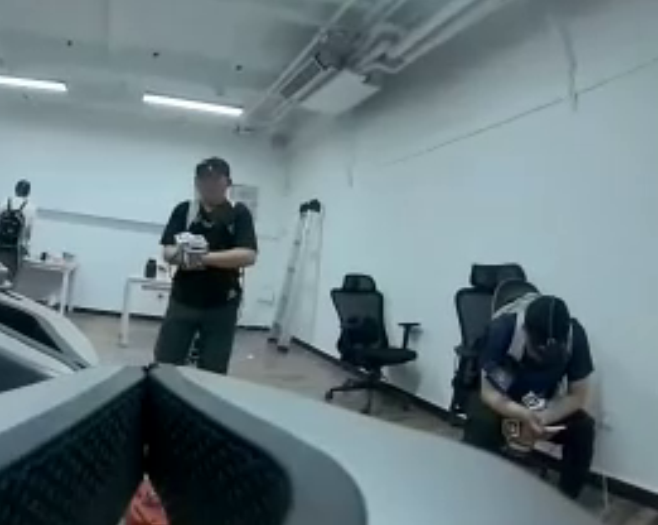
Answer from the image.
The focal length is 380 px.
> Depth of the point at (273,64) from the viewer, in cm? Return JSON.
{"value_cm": 434.2}
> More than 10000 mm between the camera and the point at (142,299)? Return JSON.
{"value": false}
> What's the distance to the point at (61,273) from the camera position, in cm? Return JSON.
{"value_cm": 427.8}
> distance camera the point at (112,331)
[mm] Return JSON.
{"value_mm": 4338}
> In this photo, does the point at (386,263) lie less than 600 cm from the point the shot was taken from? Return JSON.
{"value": true}
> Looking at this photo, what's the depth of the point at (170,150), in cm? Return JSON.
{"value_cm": 529.2}
